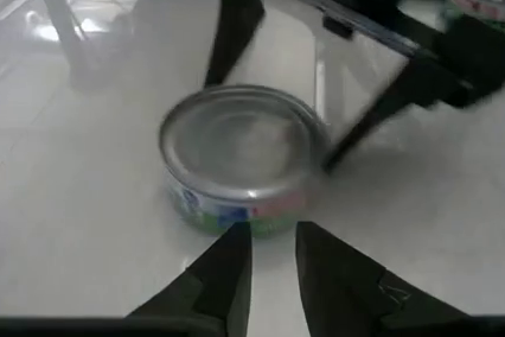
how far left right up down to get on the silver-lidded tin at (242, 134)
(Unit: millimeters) 9 millimeters to the left and 5 millimeters up.
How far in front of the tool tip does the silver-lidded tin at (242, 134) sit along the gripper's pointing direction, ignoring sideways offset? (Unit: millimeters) Looks like 97 millimeters.
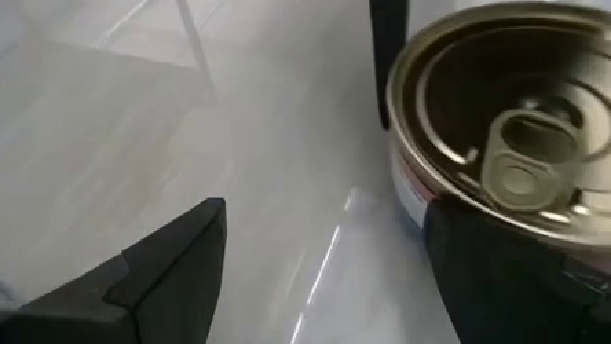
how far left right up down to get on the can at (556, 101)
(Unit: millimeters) 63 millimeters to the right and 24 millimeters up.
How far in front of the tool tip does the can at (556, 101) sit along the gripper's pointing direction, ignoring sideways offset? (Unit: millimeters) Looks like 20 millimeters.
